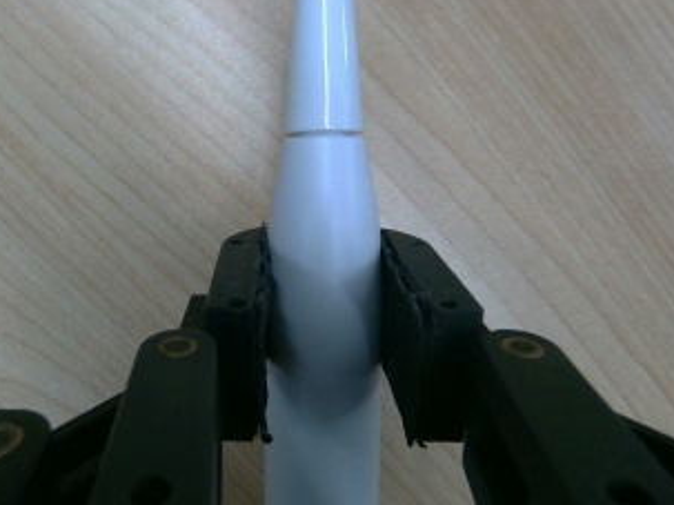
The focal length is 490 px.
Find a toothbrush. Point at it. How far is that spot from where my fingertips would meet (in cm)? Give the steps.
Where the fingertips would meet: pixel (319, 266), depth ~ 11.2 cm
Toothbrush: pixel (323, 412), depth ~ 9.2 cm
Ahead = object depth - fingertip depth = 9.2 - 11.2 = -2.0 cm
Right of the fingertips ~ -0.1 cm
Down from the fingertips ~ 2.7 cm
Distance = sqrt(ahead**2 + right**2 + down**2) = sqrt((-2.0)**2 + (-0.1)**2 + 2.7**2) = 3.4 cm
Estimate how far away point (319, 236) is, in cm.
8.7
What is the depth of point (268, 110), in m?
0.120
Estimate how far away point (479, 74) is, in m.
0.123
